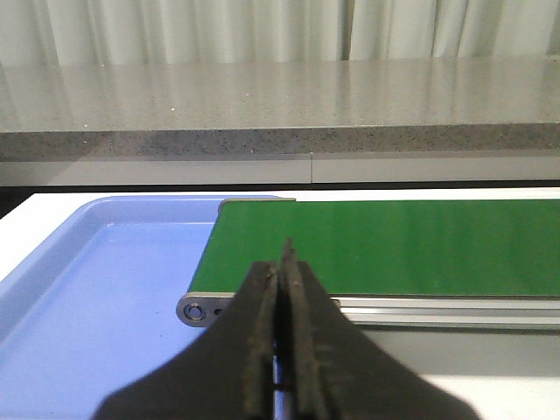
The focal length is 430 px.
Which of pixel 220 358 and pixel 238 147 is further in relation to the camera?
pixel 238 147

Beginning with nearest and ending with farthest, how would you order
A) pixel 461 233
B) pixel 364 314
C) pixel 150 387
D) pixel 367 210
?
pixel 150 387, pixel 364 314, pixel 461 233, pixel 367 210

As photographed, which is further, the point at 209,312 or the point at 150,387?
the point at 209,312

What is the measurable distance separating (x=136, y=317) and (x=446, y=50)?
1.027 meters

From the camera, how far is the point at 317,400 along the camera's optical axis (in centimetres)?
6.6

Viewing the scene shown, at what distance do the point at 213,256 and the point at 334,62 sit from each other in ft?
2.831

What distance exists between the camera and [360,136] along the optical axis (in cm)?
58.5

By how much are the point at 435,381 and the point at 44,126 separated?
59.7cm

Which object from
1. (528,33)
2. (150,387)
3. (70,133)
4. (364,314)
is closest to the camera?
(150,387)

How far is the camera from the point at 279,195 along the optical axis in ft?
2.014

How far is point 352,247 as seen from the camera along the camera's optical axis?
0.358 meters

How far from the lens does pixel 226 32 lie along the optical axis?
1.114 meters

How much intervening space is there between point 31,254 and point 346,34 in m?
0.954

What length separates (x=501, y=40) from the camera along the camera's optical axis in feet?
3.693

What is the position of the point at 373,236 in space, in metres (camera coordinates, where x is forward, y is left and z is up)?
(0.371, -0.080, -0.040)

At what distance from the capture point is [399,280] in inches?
12.30

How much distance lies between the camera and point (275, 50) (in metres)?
1.147

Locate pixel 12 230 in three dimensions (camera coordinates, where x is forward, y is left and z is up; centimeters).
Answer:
(54.0, 33.5, -5.0)

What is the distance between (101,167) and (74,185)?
0.056 meters

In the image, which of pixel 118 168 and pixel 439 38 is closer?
pixel 118 168

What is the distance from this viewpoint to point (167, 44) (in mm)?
1120

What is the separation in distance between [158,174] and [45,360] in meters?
0.334

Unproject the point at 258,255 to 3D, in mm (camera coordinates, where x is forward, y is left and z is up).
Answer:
(352, 18, -54)
